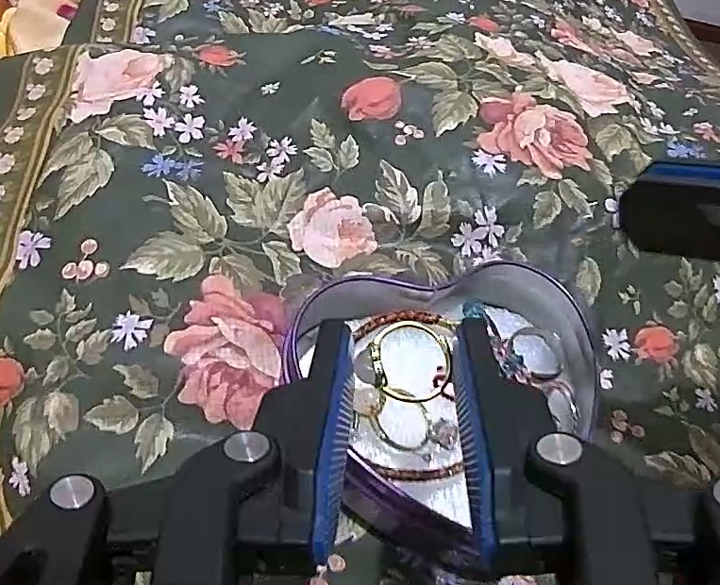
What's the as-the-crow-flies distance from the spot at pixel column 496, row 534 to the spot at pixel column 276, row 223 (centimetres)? ~17.6 centimetres
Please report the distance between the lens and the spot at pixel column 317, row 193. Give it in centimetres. ~23.7 centimetres
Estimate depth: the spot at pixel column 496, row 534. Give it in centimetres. ~7.4 centimetres
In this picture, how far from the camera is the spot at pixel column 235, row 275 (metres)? ~0.210 metres
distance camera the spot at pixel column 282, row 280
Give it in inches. ~8.4 inches
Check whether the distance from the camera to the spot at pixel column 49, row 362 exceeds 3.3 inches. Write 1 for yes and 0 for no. 1
